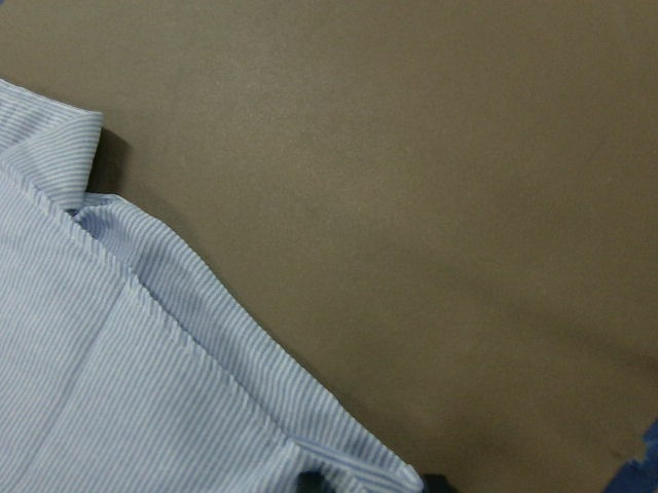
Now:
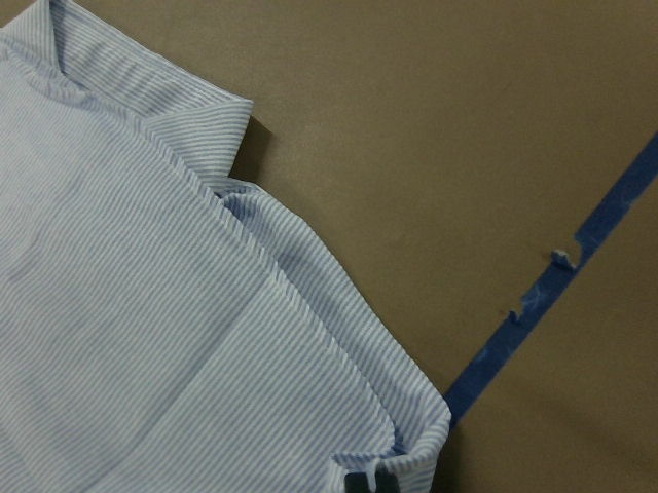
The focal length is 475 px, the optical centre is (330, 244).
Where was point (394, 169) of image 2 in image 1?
[459, 257]
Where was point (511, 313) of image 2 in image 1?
[631, 458]
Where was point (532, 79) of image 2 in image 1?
[631, 137]
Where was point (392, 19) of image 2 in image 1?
[443, 64]
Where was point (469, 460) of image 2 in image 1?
out of view
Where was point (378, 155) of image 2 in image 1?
[438, 238]
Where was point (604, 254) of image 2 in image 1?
out of view
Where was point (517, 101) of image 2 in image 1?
[614, 166]
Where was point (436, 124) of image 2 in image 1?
[509, 198]
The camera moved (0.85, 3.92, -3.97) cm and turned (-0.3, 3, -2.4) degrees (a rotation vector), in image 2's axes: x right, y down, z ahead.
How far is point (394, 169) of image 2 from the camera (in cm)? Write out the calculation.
In image 1: (459, 257)
Lens distortion: small
With the camera's turn undone = (459, 257) rotated by (0.3, -3, 2.4) degrees = (432, 259)
Shift in y = 259 − 169 = 90 px
Pixels from centre = 259 − 244 = 15 px
Depth = (focal length × move down − pixels from centre × move ahead) / shift = (475 × 3.92 − 15 × (-3.97)) / 90 = (1862 − (-59.55)) / 90 = 1921.55 / 90 = 21.4 cm
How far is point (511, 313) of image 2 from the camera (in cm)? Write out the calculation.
In image 1: (631, 458)
Lens distortion: small
With the camera's turn undone = (631, 458) rotated by (0.3, -3, 2.4) degrees = (588, 460)
Shift in y = 460 − 313 = 147 px
Pixels from centre = 460 − 244 = 216 px
Depth = (focal length × move down − pixels from centre × move ahead) / shift = (475 × 3.92 − 216 × (-3.97)) / 147 = (1862 − (-857.52)) / 147 = 2719.52 / 147 = 18.5 cm
